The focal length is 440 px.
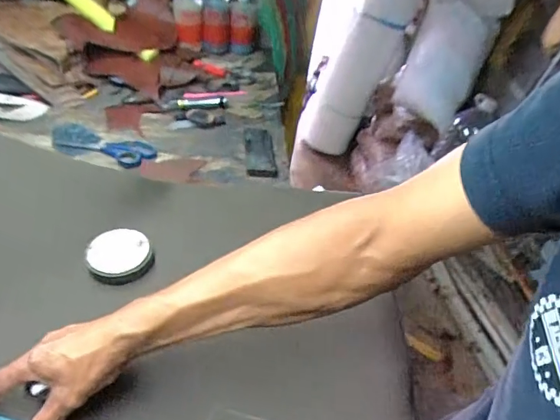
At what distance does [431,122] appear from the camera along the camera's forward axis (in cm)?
202.4

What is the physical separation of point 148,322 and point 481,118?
167.8cm

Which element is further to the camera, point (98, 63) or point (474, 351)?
point (474, 351)

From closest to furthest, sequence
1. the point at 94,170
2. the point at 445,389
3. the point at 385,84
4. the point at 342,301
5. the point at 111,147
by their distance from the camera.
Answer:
the point at 342,301 < the point at 94,170 < the point at 111,147 < the point at 445,389 < the point at 385,84

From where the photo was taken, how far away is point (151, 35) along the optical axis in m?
1.13

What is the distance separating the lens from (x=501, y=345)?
162.2cm

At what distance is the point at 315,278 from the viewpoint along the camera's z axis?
344mm

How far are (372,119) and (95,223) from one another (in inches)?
72.77

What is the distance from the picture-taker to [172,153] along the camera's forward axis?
798 mm

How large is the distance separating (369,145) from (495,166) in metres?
1.95

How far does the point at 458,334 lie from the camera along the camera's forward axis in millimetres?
1635

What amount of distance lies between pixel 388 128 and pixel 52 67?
1.58m

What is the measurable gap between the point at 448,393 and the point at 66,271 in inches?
53.82

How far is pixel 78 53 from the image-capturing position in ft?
3.18

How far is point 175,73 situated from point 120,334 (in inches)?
31.33

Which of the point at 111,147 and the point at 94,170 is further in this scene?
the point at 111,147

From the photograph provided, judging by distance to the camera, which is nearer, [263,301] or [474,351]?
[263,301]

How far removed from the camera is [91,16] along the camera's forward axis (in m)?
1.04

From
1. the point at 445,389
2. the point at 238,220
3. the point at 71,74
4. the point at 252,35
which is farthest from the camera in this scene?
the point at 445,389

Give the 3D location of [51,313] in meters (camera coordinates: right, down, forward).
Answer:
(-0.353, 0.160, 0.677)

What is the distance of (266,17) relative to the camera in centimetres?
115.9

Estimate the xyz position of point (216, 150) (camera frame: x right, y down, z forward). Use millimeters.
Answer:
(-119, -112, 821)

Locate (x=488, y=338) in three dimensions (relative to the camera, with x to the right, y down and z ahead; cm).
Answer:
(77.0, 47.4, 162.1)
